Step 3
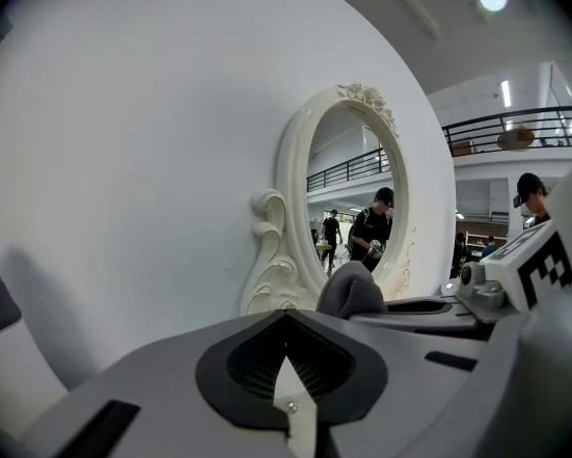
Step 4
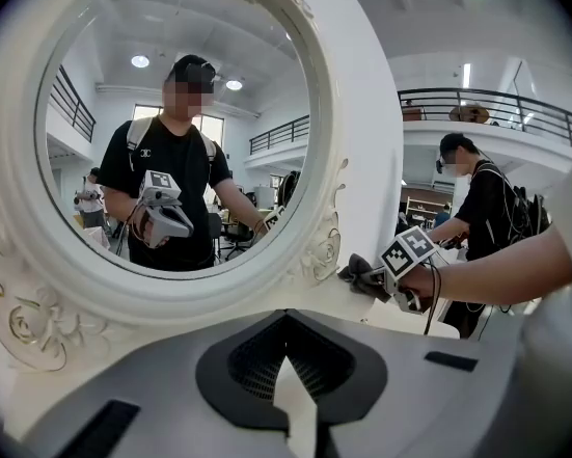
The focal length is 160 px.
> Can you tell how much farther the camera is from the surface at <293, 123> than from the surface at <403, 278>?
174.8 inches
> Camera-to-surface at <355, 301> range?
14.5 inches
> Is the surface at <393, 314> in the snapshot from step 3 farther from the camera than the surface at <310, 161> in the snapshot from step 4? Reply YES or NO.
NO
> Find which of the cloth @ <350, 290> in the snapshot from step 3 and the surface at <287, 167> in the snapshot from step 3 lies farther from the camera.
the surface at <287, 167> in the snapshot from step 3
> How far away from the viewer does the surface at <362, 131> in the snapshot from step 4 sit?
15.9 inches
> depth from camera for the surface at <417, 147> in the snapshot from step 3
21.1 inches
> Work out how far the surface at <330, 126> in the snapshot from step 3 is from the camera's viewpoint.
14.3 inches
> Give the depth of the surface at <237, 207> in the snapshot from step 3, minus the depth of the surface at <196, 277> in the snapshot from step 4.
4.1 inches
